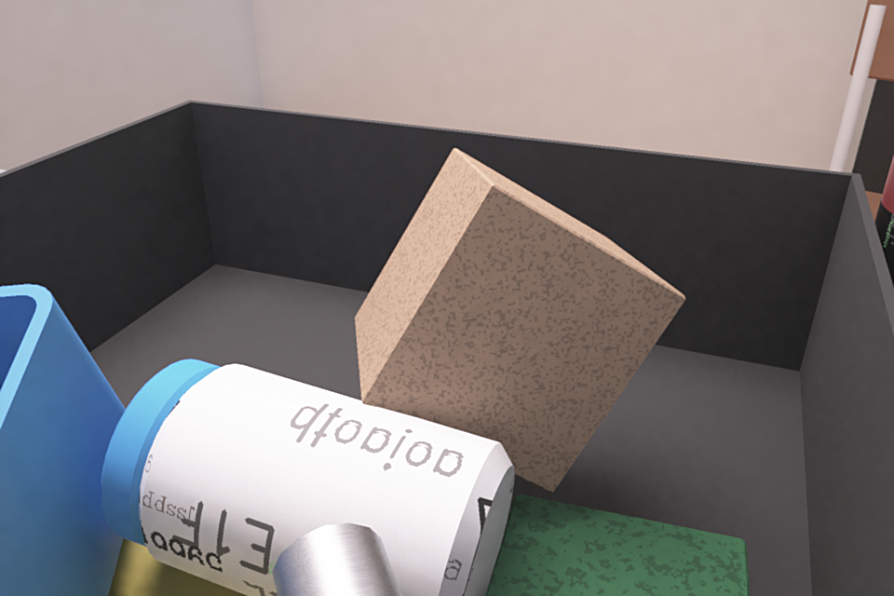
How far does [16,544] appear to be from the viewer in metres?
0.225

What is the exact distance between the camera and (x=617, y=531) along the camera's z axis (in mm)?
294

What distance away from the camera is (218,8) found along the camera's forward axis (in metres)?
3.462

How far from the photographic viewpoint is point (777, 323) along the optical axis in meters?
0.437

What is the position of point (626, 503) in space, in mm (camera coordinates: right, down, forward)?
(81, 92, 352)

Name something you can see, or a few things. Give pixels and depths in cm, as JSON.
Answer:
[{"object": "jar", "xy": [298, 474], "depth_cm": 23.9}]

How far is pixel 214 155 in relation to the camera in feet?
1.705

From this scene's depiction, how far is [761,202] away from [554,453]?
0.207m

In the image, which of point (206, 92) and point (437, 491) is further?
point (206, 92)

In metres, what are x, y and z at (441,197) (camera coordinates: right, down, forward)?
(-0.002, -0.039, 0.306)

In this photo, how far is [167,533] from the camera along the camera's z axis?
249mm

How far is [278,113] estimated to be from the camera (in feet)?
1.600

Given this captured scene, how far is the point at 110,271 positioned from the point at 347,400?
26.1cm

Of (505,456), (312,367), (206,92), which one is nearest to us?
(505,456)

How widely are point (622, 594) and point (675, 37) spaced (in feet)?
8.427

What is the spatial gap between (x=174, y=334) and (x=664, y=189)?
300 mm

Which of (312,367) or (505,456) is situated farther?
(312,367)

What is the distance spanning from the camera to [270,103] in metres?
3.794
